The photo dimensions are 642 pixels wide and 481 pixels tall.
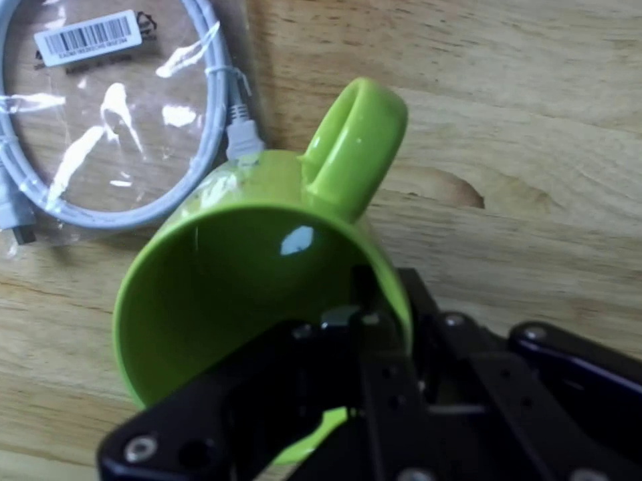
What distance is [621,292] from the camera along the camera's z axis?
271 millimetres

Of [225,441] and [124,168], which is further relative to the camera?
[124,168]

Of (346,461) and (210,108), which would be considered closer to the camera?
(346,461)

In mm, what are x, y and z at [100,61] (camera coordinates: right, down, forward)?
(-109, -89, 239)

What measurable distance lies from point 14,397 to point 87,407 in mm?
45

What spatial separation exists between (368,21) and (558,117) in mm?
105

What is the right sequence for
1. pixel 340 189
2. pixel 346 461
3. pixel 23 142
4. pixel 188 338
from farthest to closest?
pixel 23 142 > pixel 188 338 > pixel 340 189 > pixel 346 461

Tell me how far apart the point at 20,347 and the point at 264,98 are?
202 mm

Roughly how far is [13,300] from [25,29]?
0.146 m

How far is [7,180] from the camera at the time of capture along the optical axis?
241 mm

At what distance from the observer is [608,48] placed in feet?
0.789

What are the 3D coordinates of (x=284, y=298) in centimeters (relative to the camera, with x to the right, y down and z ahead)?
(-1.7, 2.7, 23.0)

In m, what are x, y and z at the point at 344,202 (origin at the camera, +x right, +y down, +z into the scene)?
(0.007, -0.011, 0.140)

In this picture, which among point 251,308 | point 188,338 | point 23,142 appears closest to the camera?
point 188,338

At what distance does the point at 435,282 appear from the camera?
269 millimetres

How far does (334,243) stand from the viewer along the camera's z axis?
21.7cm

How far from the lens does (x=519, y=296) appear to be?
27.1 cm

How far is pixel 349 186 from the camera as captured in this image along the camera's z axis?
0.139 metres

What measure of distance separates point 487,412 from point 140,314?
0.104 metres

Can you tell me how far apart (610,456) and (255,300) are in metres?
0.170

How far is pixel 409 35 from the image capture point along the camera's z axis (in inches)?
9.39

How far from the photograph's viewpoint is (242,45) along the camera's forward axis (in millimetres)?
239

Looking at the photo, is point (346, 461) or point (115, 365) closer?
point (346, 461)
